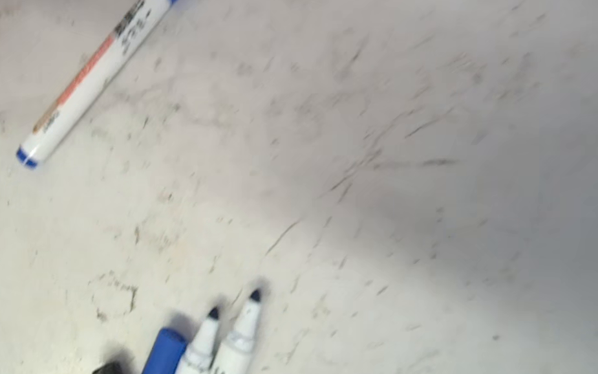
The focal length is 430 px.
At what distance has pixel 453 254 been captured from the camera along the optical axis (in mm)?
194

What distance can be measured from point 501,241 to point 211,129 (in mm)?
122

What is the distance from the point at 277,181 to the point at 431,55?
7.9 centimetres

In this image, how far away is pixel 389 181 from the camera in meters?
0.196

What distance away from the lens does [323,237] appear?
0.639 feet

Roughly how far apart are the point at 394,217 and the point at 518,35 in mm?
82

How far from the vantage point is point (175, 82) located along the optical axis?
199 millimetres

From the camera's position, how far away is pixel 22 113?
0.199m

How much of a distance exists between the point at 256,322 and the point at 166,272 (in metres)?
0.046

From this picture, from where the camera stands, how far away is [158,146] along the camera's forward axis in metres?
0.197

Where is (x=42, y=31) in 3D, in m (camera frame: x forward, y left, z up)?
(0.202, 0.135, 0.077)

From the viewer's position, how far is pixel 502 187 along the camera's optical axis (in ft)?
0.641

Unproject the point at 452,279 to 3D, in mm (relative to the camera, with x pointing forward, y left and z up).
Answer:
(193, -55, -33)

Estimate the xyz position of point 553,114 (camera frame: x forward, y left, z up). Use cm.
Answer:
(19.7, -9.2, 2.7)

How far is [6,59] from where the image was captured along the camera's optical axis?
0.201 m

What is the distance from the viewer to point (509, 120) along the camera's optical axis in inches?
7.75

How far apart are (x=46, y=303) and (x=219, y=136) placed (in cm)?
11.6

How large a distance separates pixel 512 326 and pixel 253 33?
14.9 cm
